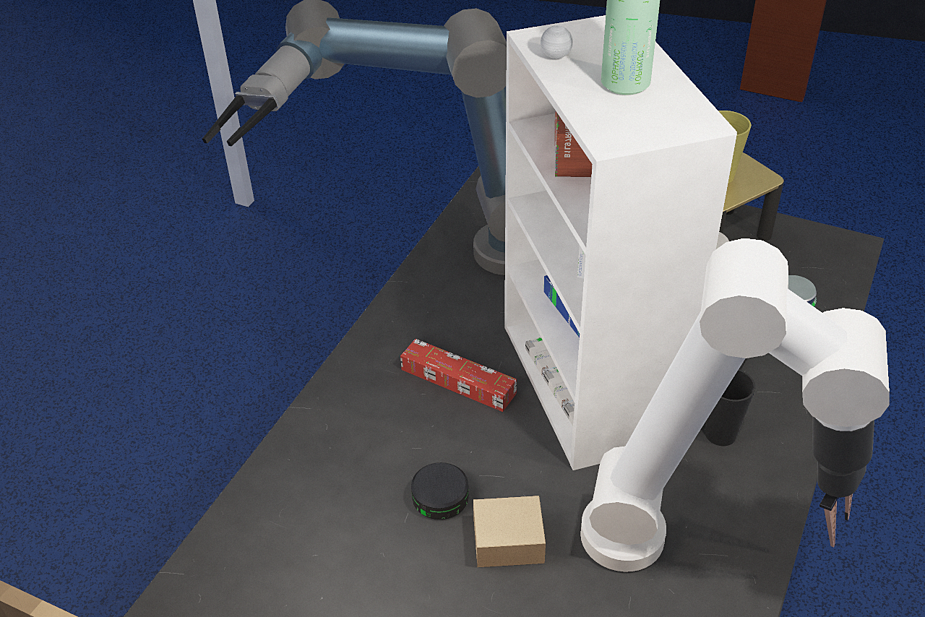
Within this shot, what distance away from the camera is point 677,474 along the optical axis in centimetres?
159.9

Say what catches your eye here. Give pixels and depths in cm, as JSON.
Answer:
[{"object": "box", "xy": [459, 374], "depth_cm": 171.6}]

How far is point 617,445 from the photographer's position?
1600mm

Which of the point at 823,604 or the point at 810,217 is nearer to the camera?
the point at 823,604

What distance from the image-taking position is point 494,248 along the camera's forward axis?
1.95 metres

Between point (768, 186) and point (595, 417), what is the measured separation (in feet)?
2.14

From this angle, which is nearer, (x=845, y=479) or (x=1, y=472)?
(x=845, y=479)

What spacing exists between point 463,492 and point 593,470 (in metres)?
0.21

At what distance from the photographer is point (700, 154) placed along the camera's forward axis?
1264mm

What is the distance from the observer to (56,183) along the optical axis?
11.725 ft

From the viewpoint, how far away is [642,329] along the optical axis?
1.44m

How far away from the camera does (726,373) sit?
3.980 feet

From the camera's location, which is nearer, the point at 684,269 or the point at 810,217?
the point at 684,269

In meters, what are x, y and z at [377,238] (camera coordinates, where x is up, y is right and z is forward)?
(0.220, -0.268, 3.310)

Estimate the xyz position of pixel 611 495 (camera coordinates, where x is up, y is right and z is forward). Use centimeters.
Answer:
(-25.0, 19.8, 139.9)

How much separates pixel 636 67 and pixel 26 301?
2388 millimetres

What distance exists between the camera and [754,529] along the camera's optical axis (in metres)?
1.52

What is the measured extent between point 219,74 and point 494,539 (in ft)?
6.86
